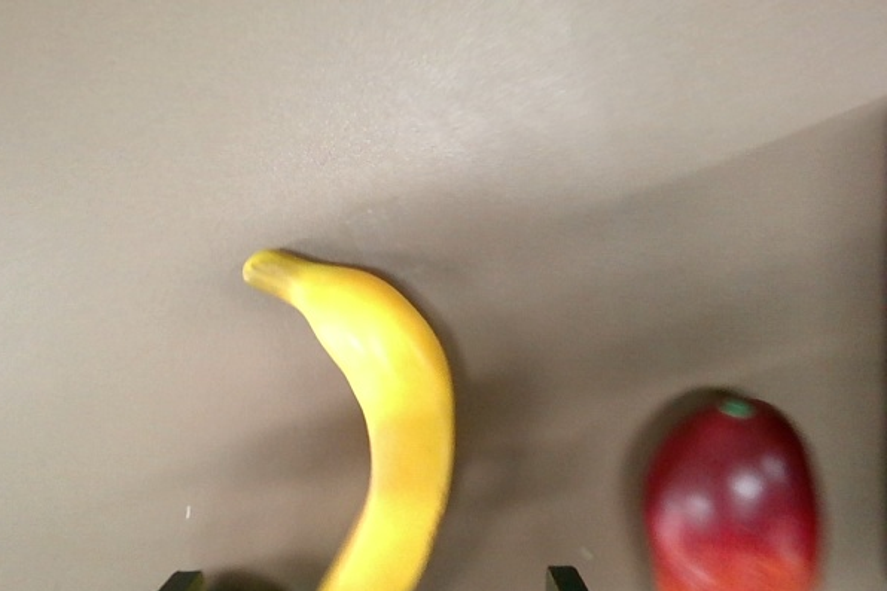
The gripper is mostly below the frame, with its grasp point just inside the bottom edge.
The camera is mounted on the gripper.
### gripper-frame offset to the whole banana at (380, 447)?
4 mm left; 24 mm up; 65 mm forward.

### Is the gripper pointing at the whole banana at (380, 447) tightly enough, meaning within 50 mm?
Yes.

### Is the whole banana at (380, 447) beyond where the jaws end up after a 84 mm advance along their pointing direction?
No.

